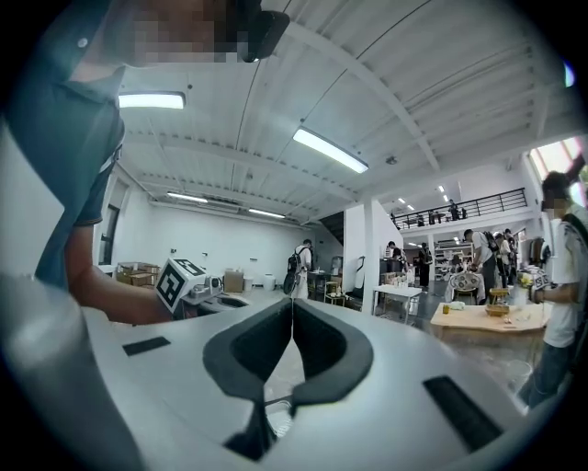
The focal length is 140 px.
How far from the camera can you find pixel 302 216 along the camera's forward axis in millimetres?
4693

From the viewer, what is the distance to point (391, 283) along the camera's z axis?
2326mm

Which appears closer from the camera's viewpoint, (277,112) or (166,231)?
(277,112)

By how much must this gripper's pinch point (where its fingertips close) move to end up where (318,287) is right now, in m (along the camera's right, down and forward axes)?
(0.593, 1.388, 3.296)

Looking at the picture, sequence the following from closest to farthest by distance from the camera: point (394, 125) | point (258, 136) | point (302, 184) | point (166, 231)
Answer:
point (394, 125) < point (258, 136) < point (302, 184) < point (166, 231)

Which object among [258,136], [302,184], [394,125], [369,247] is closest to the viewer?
[394,125]

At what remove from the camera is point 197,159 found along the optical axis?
6.943 ft

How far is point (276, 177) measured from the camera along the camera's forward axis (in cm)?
277.5

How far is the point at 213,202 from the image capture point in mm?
3674

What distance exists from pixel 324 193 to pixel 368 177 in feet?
3.688

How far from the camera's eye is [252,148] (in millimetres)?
1941

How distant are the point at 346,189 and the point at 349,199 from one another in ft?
0.788

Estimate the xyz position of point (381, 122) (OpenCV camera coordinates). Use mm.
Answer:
(1039, -1314, 1251)

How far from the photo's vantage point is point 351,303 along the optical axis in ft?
9.261

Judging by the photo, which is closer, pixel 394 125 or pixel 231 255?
pixel 394 125

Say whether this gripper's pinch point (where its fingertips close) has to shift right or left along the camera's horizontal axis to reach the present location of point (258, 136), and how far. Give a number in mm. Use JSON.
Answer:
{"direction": "left", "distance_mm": 515}

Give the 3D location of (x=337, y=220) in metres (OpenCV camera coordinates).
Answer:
(1.369, -0.370, 4.391)

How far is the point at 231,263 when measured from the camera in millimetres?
4294

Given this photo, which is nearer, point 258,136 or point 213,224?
point 258,136

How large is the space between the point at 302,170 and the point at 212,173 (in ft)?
6.376

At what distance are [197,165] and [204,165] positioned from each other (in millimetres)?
173

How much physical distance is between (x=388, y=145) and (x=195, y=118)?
8.728ft

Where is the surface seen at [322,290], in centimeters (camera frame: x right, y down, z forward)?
(67.3, 149.4, 334.0)

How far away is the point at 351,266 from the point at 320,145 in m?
2.931

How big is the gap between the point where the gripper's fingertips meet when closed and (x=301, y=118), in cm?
189.7

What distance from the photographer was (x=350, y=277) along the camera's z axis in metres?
3.314

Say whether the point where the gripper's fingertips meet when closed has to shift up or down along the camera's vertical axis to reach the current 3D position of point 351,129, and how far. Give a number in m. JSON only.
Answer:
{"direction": "up", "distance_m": 1.350}
